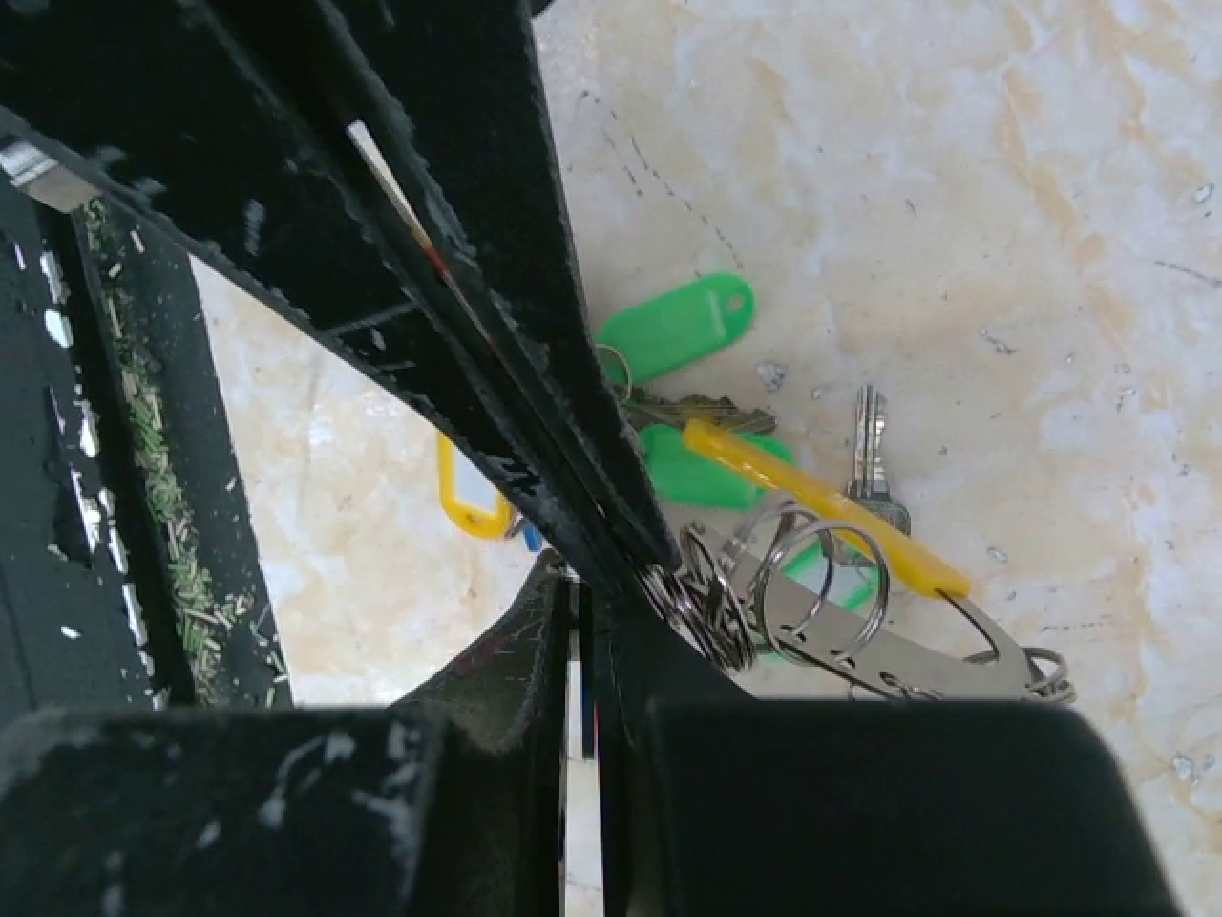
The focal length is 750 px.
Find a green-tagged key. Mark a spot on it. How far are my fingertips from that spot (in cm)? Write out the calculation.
Where the fingertips would meet: pixel (592, 566), depth ~ 14.9 cm
Green-tagged key: pixel (701, 316), depth ~ 21.3 cm
Forward = object depth - fingertip depth = 21.3 - 14.9 = 6.4 cm
Right of the fingertips ~ 3.0 cm
Down from the fingertips ~ -6.2 cm
Distance = sqrt(forward**2 + right**2 + down**2) = sqrt(6.4**2 + 3.0**2 + (-6.2)**2) = 9.4 cm
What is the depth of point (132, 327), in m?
0.243
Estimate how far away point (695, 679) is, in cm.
8.4
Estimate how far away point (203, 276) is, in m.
0.223
